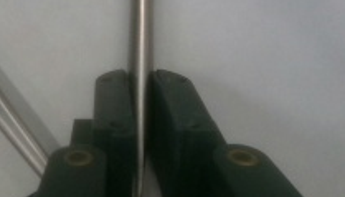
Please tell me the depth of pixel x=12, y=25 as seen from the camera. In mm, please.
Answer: 116 mm
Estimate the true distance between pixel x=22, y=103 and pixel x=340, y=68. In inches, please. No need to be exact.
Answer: 4 in
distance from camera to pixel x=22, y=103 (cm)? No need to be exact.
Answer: 11 cm
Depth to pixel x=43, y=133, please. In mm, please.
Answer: 112 mm
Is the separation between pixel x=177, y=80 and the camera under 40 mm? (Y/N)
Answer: N
